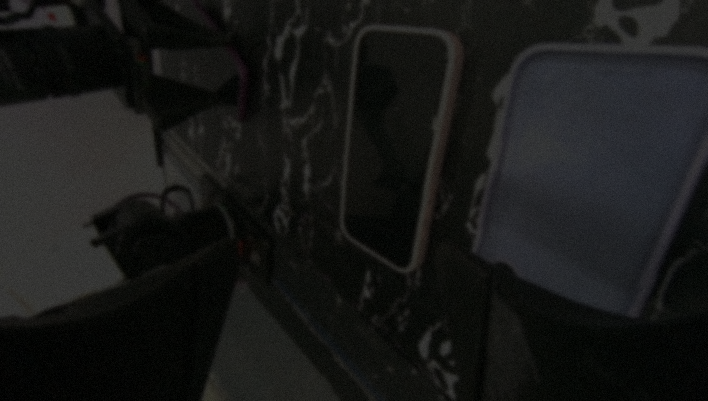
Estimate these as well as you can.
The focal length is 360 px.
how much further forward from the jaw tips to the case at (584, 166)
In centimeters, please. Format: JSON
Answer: {"result_cm": 3.0}
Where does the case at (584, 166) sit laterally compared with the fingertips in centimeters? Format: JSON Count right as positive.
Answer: {"right_cm": 10.9}
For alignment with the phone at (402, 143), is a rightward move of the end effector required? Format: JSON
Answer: {"result": true}
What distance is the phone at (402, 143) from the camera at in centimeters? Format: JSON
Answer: {"result_cm": 22.3}
